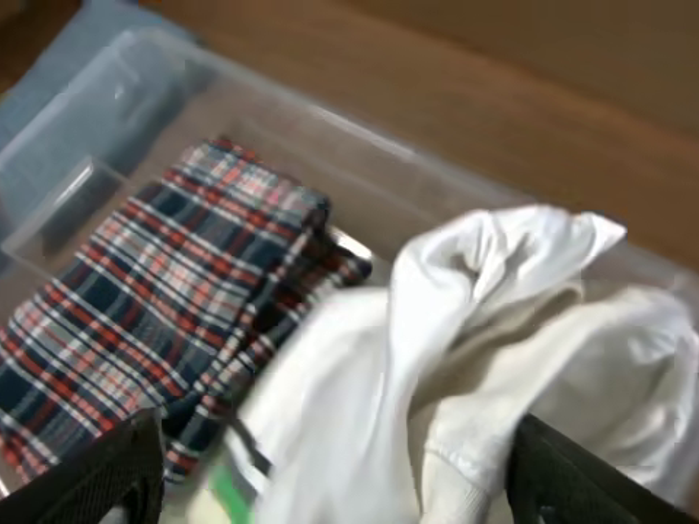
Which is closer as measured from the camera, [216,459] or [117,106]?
[216,459]

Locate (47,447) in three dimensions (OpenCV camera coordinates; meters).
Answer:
(-0.165, 0.101, 0.254)

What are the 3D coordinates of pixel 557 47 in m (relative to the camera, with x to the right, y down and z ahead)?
(0.165, -0.170, 0.373)

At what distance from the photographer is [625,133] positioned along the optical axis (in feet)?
1.16

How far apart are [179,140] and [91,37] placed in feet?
0.73

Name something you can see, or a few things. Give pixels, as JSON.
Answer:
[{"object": "white garment", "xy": [466, 350]}]

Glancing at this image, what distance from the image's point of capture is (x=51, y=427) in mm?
260

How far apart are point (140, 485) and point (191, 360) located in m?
0.19

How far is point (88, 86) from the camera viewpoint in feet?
1.01

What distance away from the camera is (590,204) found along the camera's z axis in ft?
1.10

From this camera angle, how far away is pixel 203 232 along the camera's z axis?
0.29 meters

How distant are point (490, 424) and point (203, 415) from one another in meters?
0.20

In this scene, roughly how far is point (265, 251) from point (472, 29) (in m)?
0.28

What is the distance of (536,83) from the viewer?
39.0cm

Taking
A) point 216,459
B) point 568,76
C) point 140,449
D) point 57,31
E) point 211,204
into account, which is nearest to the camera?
point 140,449

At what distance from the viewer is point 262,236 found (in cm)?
28.6

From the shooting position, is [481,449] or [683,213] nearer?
[481,449]

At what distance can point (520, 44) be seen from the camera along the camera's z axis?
1.277 ft
